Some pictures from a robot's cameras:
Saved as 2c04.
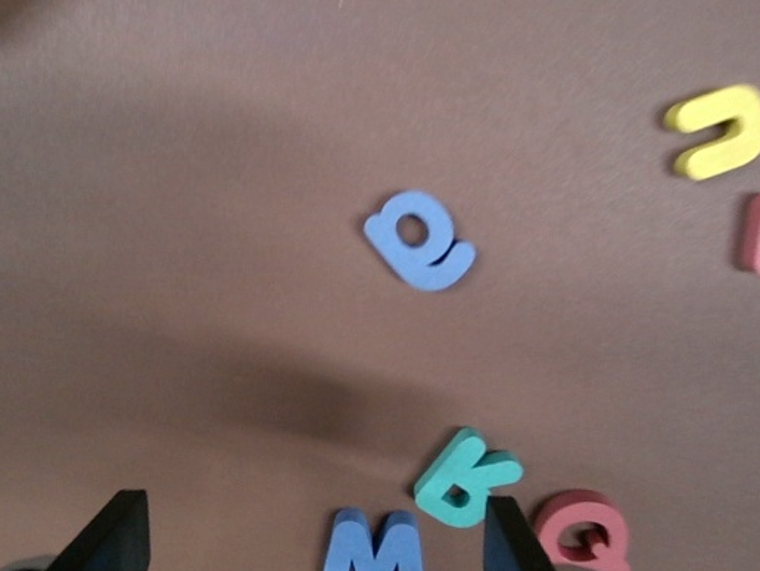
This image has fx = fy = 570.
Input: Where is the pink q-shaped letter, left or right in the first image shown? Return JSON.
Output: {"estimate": "right"}
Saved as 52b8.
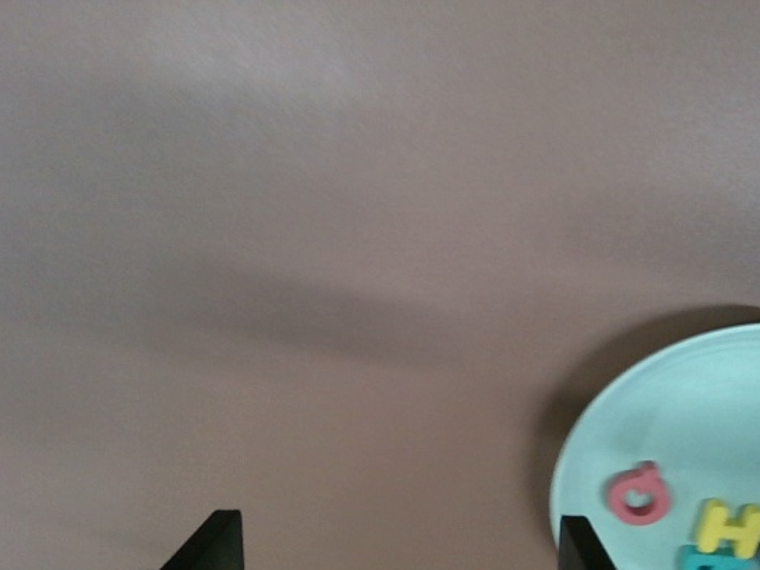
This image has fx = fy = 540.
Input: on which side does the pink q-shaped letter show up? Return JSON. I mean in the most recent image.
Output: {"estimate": "right"}
